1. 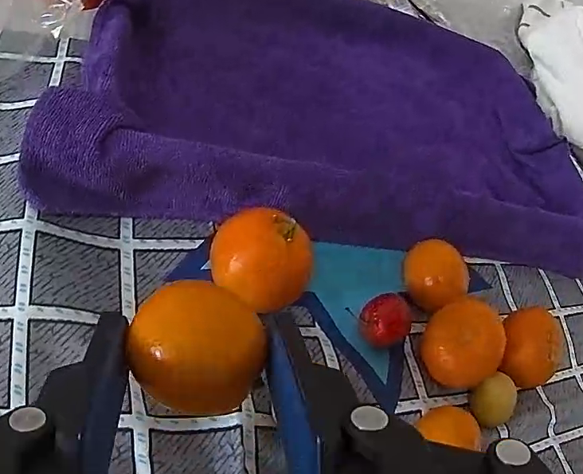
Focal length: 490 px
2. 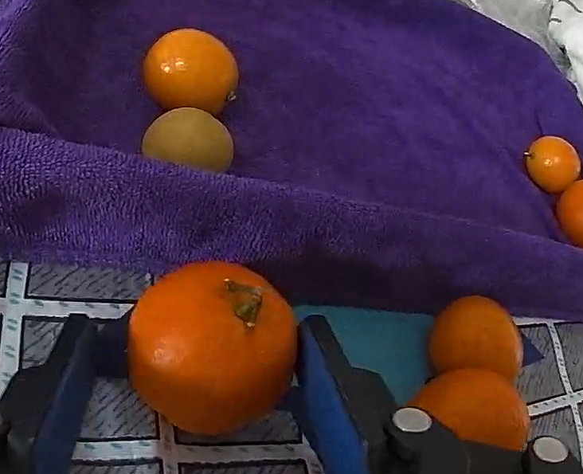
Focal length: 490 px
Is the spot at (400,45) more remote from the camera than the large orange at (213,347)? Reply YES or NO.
YES
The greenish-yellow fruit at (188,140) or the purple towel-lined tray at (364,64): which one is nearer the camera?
greenish-yellow fruit
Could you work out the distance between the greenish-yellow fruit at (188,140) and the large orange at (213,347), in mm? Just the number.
66
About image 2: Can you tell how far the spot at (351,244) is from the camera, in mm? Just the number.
140
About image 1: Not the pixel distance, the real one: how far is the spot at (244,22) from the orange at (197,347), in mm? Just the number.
287
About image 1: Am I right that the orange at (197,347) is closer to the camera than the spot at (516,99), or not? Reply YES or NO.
YES
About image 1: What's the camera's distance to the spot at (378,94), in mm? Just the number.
335
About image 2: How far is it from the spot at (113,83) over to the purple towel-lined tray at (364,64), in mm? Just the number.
139
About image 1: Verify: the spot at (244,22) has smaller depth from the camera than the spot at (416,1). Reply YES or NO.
YES
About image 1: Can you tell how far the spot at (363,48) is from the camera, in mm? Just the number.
370
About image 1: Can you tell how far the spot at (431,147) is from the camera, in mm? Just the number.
320
